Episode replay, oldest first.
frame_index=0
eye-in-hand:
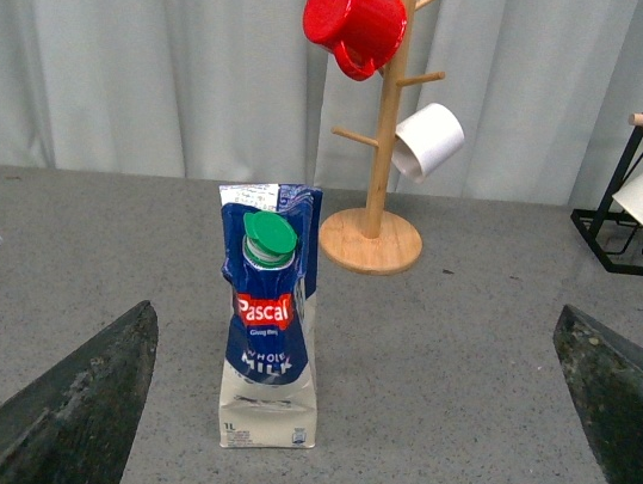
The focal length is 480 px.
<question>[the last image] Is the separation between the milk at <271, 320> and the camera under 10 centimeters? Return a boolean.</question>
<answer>false</answer>
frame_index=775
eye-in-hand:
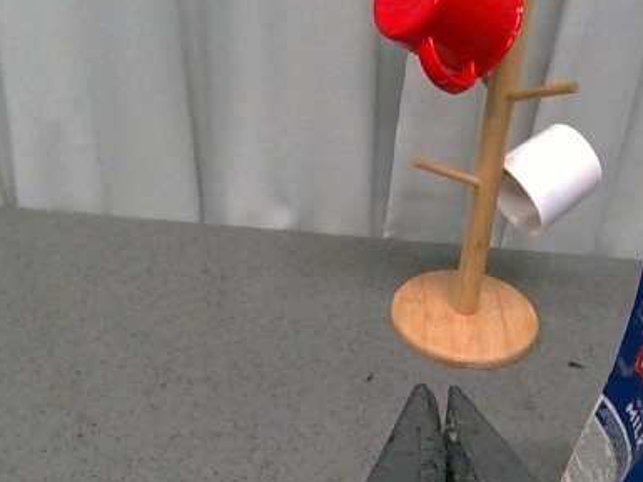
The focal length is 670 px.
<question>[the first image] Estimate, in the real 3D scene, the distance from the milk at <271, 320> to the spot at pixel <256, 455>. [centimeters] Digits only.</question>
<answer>15.2</answer>
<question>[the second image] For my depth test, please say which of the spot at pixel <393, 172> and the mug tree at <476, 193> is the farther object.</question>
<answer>spot at pixel <393, 172></answer>
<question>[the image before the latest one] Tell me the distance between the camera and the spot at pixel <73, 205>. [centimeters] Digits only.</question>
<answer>63.8</answer>
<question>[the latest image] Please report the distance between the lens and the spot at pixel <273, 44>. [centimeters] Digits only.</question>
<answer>63.1</answer>
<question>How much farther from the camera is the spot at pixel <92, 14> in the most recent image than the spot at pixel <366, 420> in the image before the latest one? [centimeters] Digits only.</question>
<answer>23.8</answer>
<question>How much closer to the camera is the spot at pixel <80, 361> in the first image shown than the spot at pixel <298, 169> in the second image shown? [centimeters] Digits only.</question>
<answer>61.0</answer>
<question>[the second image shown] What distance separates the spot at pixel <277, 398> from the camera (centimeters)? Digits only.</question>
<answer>49.7</answer>
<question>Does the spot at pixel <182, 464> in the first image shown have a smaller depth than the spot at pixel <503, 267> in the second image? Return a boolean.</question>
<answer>true</answer>
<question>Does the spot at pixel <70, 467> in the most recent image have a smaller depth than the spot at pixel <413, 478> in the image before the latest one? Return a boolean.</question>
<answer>false</answer>
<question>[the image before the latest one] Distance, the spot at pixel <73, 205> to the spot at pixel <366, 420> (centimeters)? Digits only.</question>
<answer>48.8</answer>
